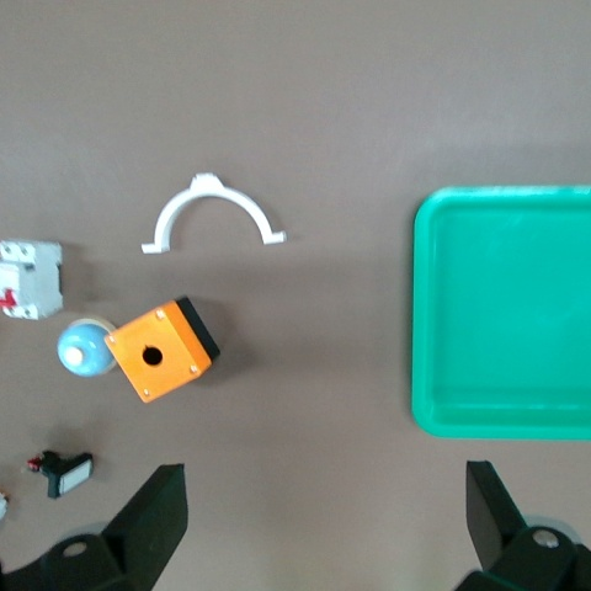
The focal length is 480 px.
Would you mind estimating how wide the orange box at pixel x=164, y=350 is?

Approximately 91 millimetres

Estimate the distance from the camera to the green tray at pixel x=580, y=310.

Approximately 505 millimetres

